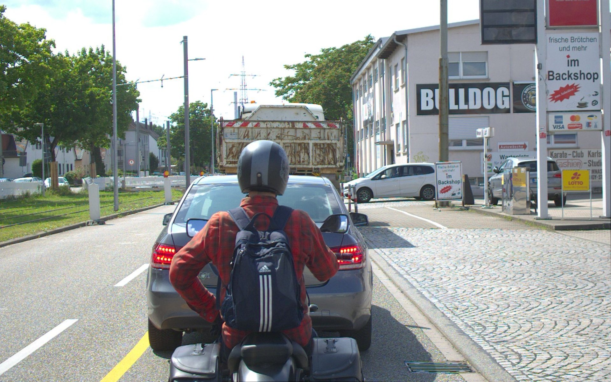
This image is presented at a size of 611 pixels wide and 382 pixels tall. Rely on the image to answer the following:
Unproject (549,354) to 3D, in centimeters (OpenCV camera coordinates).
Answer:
(198, 133, 876)

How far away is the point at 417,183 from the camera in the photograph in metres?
46.4

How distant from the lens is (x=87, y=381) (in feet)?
26.0

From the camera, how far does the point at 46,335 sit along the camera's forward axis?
10099 mm

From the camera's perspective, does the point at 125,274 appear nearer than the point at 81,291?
No

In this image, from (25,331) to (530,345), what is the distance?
4726 mm

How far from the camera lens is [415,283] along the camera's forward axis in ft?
47.0

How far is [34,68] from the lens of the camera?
191 ft

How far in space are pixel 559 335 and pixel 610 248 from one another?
9.09 metres

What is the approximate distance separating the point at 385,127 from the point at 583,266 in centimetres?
5076

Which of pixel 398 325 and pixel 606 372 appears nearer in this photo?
pixel 606 372

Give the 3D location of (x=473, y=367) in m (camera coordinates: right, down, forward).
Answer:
(1.35, 1.42, 8.65)

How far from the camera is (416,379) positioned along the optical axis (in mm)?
8136

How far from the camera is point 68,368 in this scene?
27.9ft

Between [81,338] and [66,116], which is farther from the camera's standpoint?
[66,116]

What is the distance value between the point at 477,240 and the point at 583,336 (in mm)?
11709

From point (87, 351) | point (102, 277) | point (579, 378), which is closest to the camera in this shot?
point (579, 378)

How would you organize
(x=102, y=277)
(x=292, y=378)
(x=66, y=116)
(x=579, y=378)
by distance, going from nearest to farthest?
(x=292, y=378) → (x=579, y=378) → (x=102, y=277) → (x=66, y=116)

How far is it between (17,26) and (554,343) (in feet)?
173

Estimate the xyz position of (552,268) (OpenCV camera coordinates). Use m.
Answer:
(3.47, 1.13, 15.17)

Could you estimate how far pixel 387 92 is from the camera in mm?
66444

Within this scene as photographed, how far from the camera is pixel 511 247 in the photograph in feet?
62.7

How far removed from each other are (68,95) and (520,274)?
204 feet
